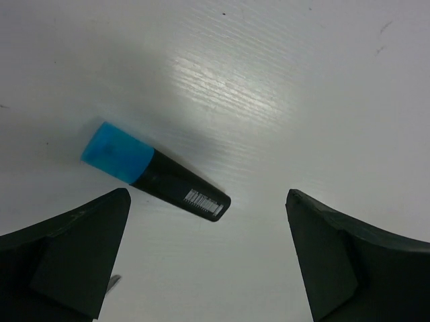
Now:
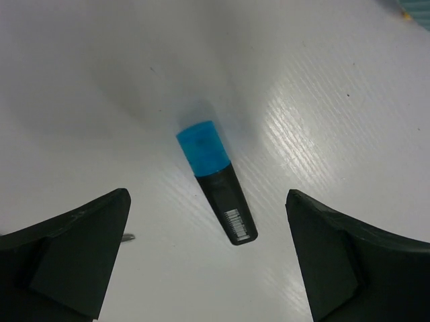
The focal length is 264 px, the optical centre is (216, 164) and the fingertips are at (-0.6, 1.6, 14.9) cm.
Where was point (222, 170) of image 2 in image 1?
[152, 161]
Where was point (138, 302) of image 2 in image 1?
out of view
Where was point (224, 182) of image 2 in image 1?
[162, 174]
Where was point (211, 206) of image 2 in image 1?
[168, 201]
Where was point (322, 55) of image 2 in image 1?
out of view
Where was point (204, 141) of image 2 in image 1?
[112, 145]
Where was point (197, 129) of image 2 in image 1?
[98, 137]
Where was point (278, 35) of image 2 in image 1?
out of view
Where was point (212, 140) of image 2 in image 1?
[119, 138]
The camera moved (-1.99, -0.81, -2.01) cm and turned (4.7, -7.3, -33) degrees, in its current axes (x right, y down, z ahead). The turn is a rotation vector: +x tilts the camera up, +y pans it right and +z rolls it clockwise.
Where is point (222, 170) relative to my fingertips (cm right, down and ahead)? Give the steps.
In image 1: (152, 161)
Lens distortion: small
Without the rotation = (152, 161) rotated by (-4.7, 7.3, 33) degrees = (191, 157)
Shift in x = 191 - 222 = -31 px
Pixels from centre = 191 - 216 = -25 px
Depth = (focal length * move right - pixels from centre * move ahead) / shift = (264 * (-1.99) - (-25) * (-2.01)) / (-31) = (-525.36 - 50.25) / (-31) = -575.61 / (-31) = 18.6 cm
Right of the camera = (x - centre x) * depth / focal length = (222 - 216) * 18.6 / 264 = 0.4 cm
Down from the camera = (y - centre y) * depth / focal length = (170 - 164) * 18.6 / 264 = 0.4 cm
From the fingertips = (right, down, depth) - fingertips = (0.4, 0.4, 18.6) - (-0.6, 1.6, 14.9) = (1.0, -1.2, 3.7) cm
Would the fingertips close on that exact spot? no
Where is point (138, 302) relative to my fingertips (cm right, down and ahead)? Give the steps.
In image 1: out of view, so can't triangulate
Depth by eye ~ 25.9 cm
Right of the camera ~ -7.8 cm
Down from the camera ~ 13.7 cm
From the fingertips = (right, down, depth) - fingertips = (-7.8, 13.7, 25.9) - (-0.6, 1.6, 14.9) = (-7.2, 12.1, 11.0) cm
Would the fingertips close on that exact spot? no
